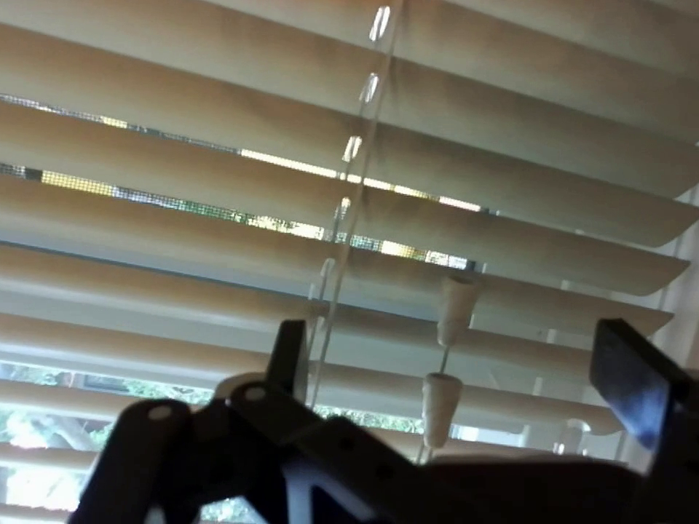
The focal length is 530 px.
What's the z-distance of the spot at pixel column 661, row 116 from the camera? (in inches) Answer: 7.4 inches
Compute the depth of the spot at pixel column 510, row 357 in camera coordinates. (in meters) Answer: 0.200 meters
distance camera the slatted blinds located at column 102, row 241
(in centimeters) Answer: 16.6 centimeters
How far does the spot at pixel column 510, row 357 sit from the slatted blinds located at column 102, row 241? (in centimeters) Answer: 14.7 centimeters
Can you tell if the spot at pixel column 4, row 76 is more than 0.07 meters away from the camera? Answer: yes
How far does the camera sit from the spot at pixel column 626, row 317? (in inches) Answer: 8.0 inches
